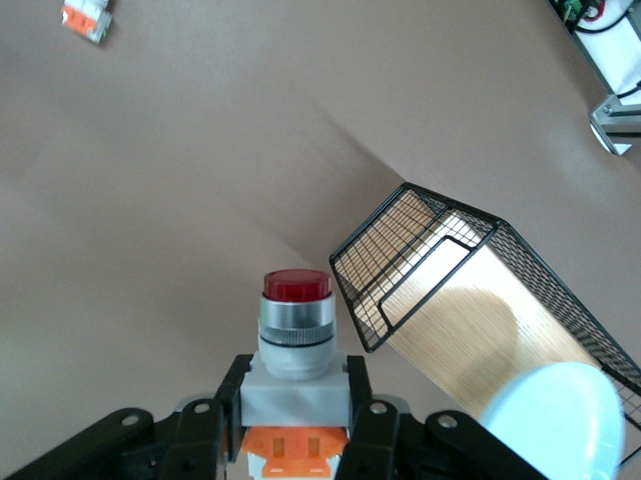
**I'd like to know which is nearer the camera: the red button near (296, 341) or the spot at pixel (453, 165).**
The red button near (296, 341)

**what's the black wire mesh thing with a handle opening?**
it's a basket with a wooden-looking bottom.

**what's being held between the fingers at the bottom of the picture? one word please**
button

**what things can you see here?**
there's a push button on a white and orange base, a wire basket, a light blue rounded item, another white and orange piece, black gripper fingers and part of a metal frame with cables.

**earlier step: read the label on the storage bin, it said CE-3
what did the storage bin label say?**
it said CE-3

